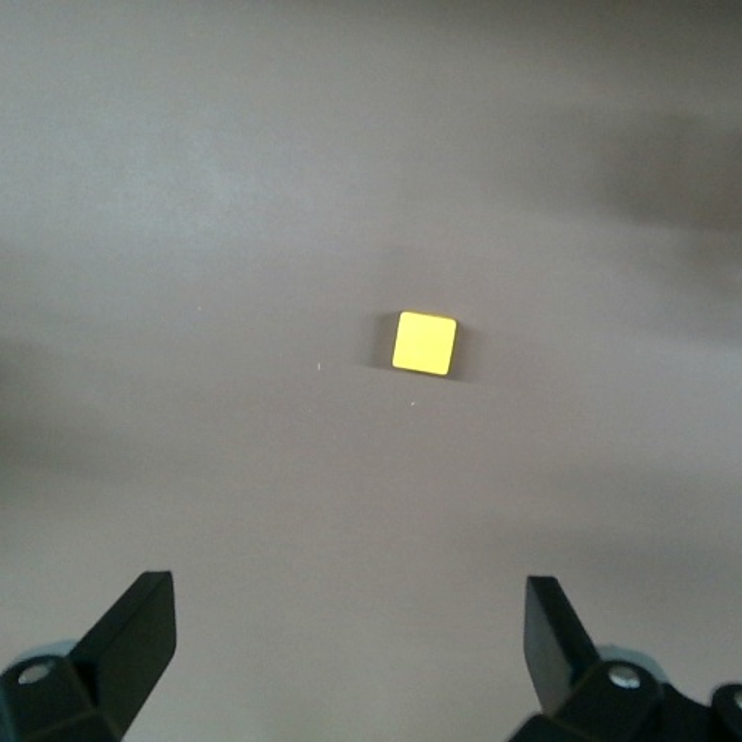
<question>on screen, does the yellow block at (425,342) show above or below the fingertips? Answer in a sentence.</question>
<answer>The yellow block at (425,342) appears above the fingertips in the picture.</answer>
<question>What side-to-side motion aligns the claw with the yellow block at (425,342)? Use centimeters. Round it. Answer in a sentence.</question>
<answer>To line the gripper up with the yellow block at (425,342), it needs to move 4 centimeters right.</answer>
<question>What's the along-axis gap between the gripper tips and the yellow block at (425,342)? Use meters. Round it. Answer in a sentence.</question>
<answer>Only counting the approach direction, the yellow block at (425,342) is forward of the fingertip plane by 0.38 meters.</answer>
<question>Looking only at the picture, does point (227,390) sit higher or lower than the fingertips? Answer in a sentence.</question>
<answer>Point (227,390) is higher in the picture.</answer>
